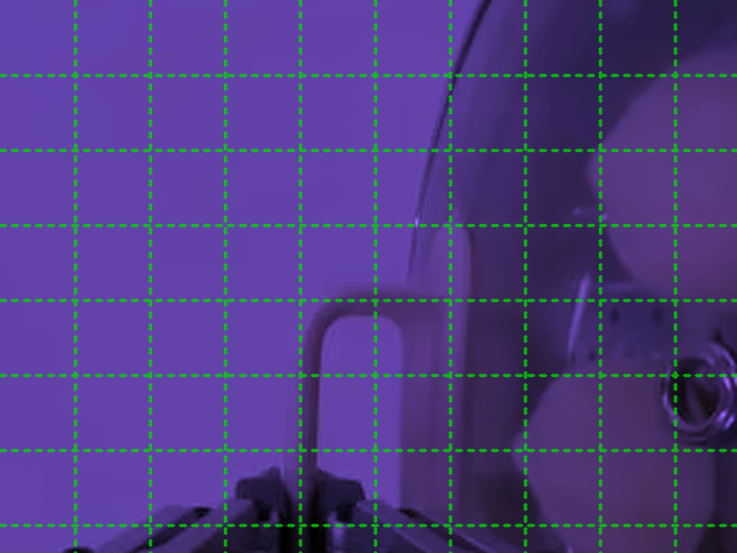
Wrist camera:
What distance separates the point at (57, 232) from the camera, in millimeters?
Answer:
Roughly 463 mm.
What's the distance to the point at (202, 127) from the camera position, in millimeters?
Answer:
Roughly 498 mm.
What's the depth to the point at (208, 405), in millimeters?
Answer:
Roughly 473 mm.
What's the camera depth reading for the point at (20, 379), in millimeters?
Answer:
Roughly 445 mm.
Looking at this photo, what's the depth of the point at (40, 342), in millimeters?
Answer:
Roughly 451 mm.
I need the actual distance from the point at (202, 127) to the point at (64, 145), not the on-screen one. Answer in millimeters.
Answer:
Roughly 95 mm.
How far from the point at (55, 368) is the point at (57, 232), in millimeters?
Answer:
Roughly 91 mm.
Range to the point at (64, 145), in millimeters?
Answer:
Roughly 473 mm.
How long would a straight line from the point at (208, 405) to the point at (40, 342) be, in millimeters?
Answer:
Roughly 120 mm.
